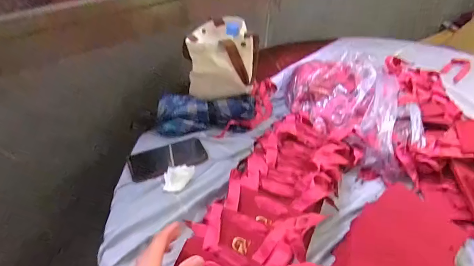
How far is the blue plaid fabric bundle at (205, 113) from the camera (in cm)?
75.6
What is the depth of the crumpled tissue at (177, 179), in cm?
63.4
